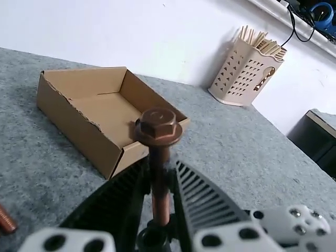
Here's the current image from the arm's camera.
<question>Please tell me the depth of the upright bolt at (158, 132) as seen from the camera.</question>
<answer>~3.9 in</answer>
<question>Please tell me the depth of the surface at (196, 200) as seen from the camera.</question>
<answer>~3.6 in</answer>
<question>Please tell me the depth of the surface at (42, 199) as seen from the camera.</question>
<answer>~8.6 in</answer>
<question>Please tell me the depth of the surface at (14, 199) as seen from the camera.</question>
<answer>~8.2 in</answer>
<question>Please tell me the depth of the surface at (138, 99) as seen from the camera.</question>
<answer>~16.1 in</answer>
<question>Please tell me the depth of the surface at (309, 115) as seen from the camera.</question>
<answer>~42.8 in</answer>
